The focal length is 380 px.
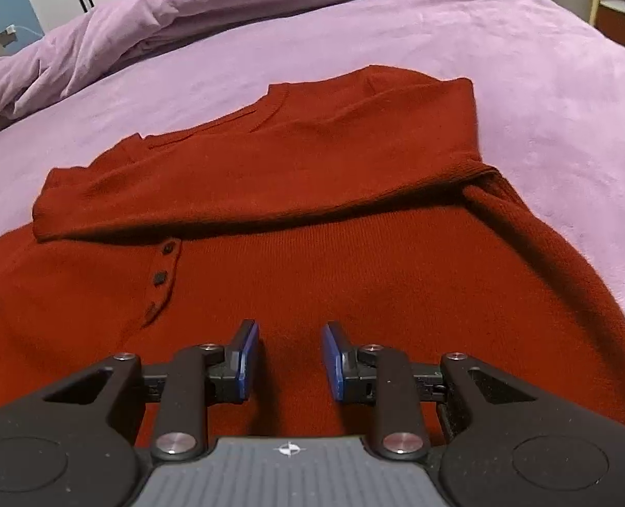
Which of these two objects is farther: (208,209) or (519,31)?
(519,31)

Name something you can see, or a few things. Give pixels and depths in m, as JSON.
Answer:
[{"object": "dark red knitted sweater", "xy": [336, 260], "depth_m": 0.203}, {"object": "soft purple cover", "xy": [567, 107], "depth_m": 0.265}]

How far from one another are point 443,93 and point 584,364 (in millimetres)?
241

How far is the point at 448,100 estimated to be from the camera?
280 mm

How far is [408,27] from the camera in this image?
464 mm

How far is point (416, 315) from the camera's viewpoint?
0.548 ft

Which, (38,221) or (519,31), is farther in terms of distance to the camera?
(519,31)

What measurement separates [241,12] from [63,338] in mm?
755

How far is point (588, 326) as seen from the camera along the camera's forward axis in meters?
0.138

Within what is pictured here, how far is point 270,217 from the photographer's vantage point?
0.760 feet

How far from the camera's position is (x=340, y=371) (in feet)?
0.322

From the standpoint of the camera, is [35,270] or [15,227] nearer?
[35,270]

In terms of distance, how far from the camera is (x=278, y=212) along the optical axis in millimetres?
232

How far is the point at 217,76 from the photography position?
0.493 meters

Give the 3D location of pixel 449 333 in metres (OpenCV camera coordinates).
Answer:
(0.060, 0.035, 0.158)

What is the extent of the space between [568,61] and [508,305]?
0.343 meters

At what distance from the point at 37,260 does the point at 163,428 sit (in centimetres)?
28.7

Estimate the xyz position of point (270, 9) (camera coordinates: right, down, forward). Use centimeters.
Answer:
(-8.1, -51.1, 68.4)
